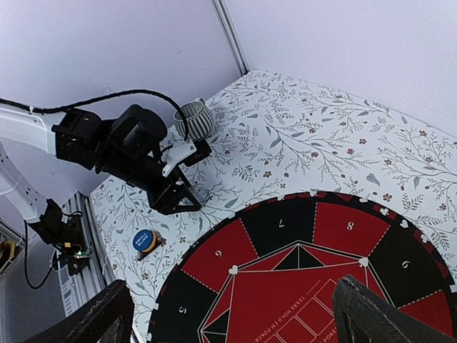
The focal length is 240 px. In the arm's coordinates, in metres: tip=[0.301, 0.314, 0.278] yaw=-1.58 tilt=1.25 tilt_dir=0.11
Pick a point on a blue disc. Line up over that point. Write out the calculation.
Blue disc: pixel (143, 239)
Going straight down, the gripper lands at: (298, 337)
Error right in the picture ≈ -0.270 m
Error up in the picture ≈ 0.200 m
Picture right, in the arm's axes = (cos(yaw), sin(yaw)) = (cos(-1.58), sin(-1.58)) = (-0.009, -1.000)
Picture up, in the arm's axes = (-sin(yaw), cos(yaw)) = (1.000, -0.009)
Move = error right · picture right + error up · picture up = -0.270 · (-0.009, -1.000) + 0.200 · (1.000, -0.009) = (0.202, 0.268) m
New position = tip + move = (0.301, 0.314) + (0.202, 0.268) = (0.503, 0.582) m
Length of the move = √(0.202² + 0.268²) = 0.336 m
Lined up before moving (within 0.02 m)? 0.336 ≥ 0.02, so no
